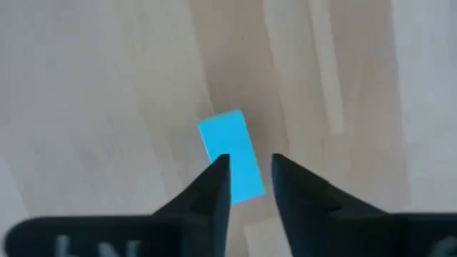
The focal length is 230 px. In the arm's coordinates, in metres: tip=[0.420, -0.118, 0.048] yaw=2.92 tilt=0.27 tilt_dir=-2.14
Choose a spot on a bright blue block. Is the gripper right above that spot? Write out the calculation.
Bright blue block: at (224, 133)
Spot straight below the gripper: (242, 155)
Gap right in the picture ≈ -0.010 m
Gap up in the picture ≈ 0.013 m
Picture right, in the arm's axes = (cos(yaw), sin(yaw)) = (cos(2.92), sin(2.92)) = (-0.976, 0.220)
Picture up, in the arm's axes = (-sin(yaw), cos(yaw)) = (-0.220, -0.976)
Move = gap right × picture right + gap up × picture up = -0.010 × (-0.976, 0.220) + 0.013 × (-0.220, -0.976) = (0.007, -0.015) m
Target = tip + move = (0.420, -0.118) + (0.007, -0.015) = (0.427, -0.133) m
Length of the move = √(0.007² + (-0.015)²) = 0.017 m
Lined up (within 0.02 m)? 0.017 < 0.02, so yes
